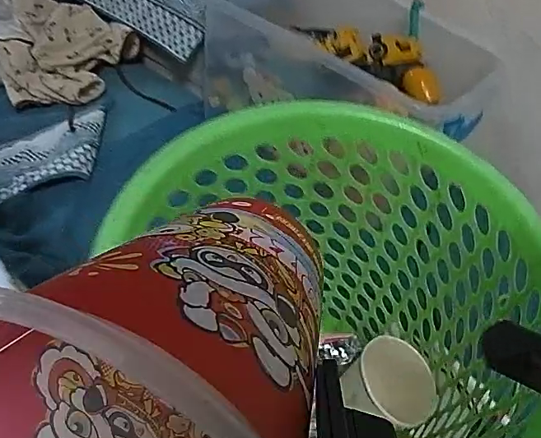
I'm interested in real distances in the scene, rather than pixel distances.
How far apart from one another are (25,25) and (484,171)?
90.1 centimetres

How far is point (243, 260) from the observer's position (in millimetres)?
120

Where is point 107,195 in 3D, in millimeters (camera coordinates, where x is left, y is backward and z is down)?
(236, -710, -35)

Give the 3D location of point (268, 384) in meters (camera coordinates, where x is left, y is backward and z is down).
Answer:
(0.000, -0.090, 0.031)

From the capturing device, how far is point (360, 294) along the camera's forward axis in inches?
17.31

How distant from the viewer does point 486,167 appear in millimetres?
309

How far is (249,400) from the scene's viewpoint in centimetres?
8.2

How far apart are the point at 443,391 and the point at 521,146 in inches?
23.87

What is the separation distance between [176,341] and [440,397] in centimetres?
32.2

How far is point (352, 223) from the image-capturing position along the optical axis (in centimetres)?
38.9

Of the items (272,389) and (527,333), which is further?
(527,333)

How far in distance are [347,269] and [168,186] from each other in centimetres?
19.9

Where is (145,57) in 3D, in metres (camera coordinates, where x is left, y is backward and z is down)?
(0.252, -0.963, -0.326)

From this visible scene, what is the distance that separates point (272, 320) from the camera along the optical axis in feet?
0.350

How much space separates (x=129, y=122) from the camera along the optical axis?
2.752ft

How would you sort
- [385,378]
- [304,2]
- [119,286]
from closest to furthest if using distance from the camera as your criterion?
[119,286], [385,378], [304,2]

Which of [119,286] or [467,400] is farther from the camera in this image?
[467,400]

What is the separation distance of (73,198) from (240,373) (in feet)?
2.191

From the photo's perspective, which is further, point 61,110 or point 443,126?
point 61,110

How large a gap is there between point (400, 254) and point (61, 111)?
0.671m

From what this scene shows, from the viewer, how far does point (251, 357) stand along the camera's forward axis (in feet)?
0.302

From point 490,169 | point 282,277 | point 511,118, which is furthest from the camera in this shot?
point 511,118

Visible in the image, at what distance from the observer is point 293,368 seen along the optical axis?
0.334 ft
